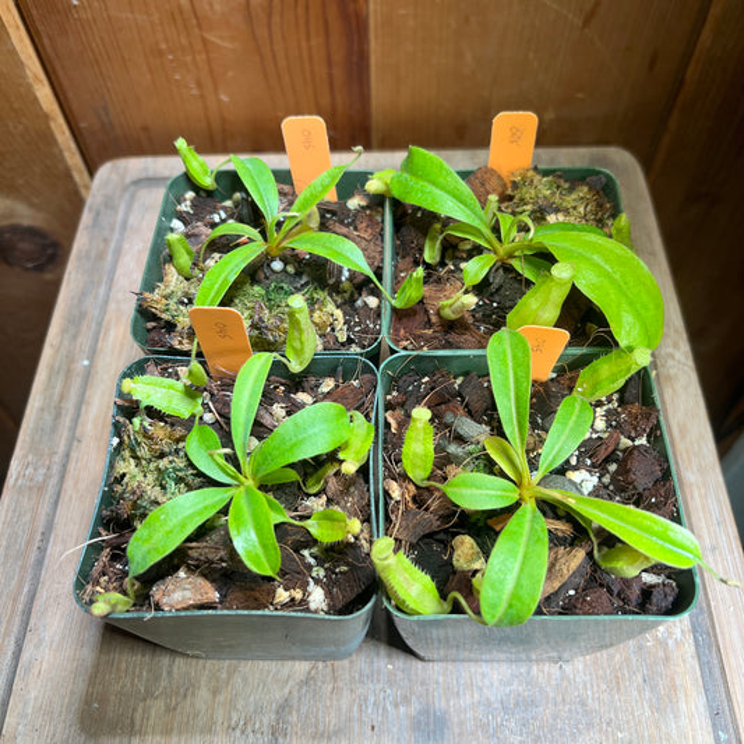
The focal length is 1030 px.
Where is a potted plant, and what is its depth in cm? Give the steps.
Location: (524, 508)
Endpoints: (381, 383), (658, 623)
Span in pixels = √((658 - 381)² + (623 - 383)²) = 367 px
True span ≈ 10.3 cm
Distance = focal length · true span / span in pixels = 1030 · 10.3 / 367 = 28.9 cm
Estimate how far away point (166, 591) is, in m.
0.277
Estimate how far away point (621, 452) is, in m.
0.308
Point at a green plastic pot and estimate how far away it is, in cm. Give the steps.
Location: (536, 627)
Endpoints: (422, 353), (559, 658)
Span in pixels = √((559 - 422)² + (658 - 353)²) = 334 px
True span ≈ 9.2 cm
Distance = focal length · true span / span in pixels = 1030 · 9.2 / 334 = 28.4 cm
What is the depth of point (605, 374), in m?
0.303
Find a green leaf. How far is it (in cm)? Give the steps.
Location: (635, 528)
Endpoints: (540, 492), (701, 557)
Span in pixels = √((701 - 540)² + (557 - 492)²) = 174 px
True span ≈ 4.5 cm
Distance = focal length · true span / span in pixels = 1030 · 4.5 / 174 = 26.6 cm
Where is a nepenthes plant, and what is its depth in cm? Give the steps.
Location: (522, 506)
Endpoints: (408, 475), (698, 545)
Span in pixels = √((698 - 408)² + (545 - 475)²) = 298 px
True span ≈ 8.0 cm
Distance = focal length · true span / span in pixels = 1030 · 8.0 / 298 = 27.7 cm
